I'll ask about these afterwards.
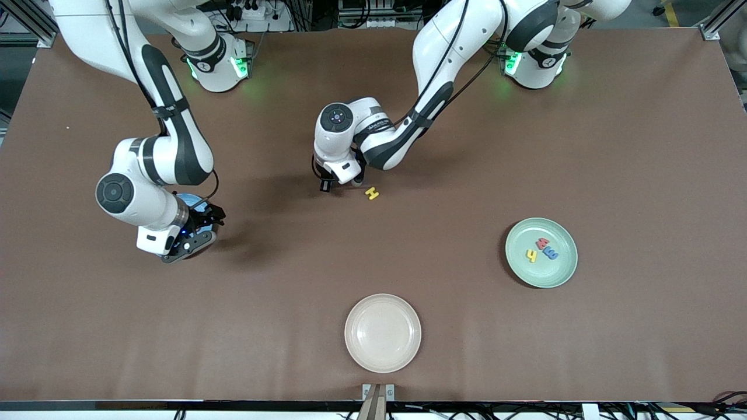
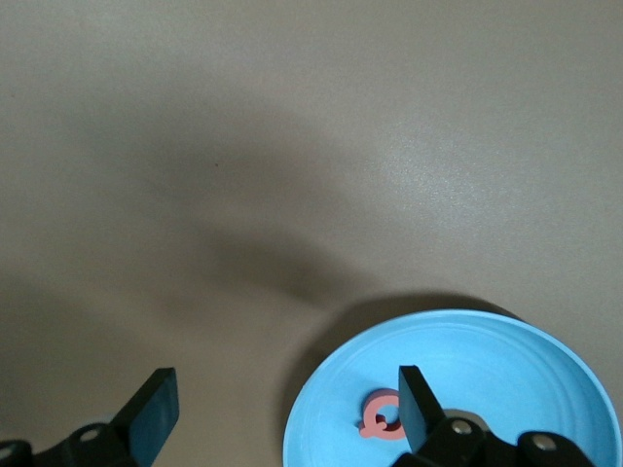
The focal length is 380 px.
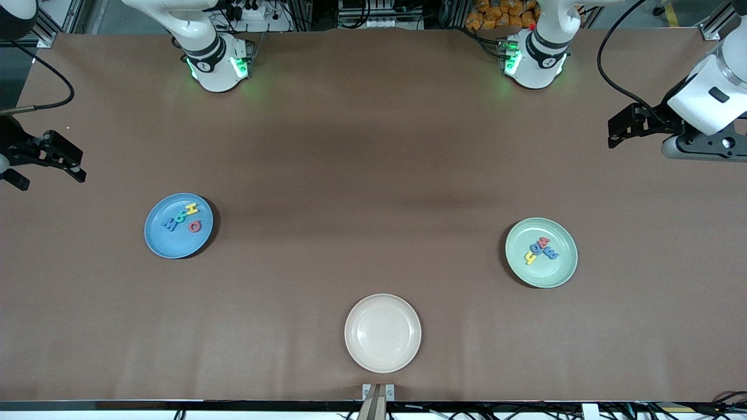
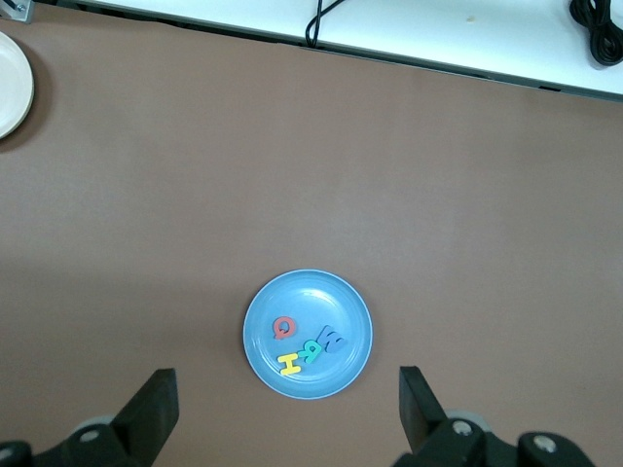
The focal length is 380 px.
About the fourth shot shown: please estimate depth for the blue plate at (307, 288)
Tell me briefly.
Roughly 59.4 centimeters.
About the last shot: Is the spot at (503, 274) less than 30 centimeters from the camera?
no
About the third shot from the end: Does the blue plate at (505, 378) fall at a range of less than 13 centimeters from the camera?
no
